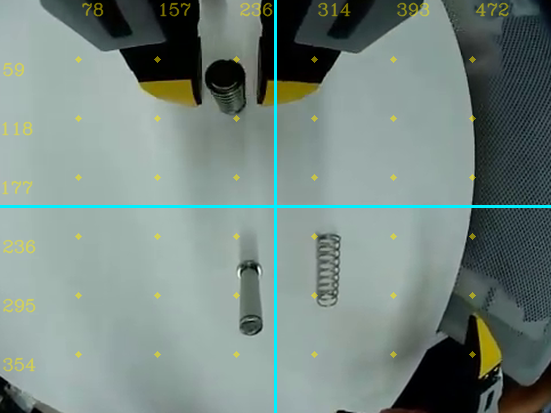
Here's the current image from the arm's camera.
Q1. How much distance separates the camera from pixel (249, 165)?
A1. around 141 mm

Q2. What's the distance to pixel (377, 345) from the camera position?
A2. around 198 mm

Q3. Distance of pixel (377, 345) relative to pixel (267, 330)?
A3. around 118 mm

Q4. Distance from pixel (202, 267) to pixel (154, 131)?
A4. around 94 mm

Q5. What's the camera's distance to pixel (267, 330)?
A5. around 175 mm

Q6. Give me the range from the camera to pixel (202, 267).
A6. around 155 mm

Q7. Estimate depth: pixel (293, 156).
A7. around 143 mm

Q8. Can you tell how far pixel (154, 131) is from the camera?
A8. around 129 mm

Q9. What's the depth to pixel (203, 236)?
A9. around 149 mm

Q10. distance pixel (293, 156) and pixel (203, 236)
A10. around 75 mm

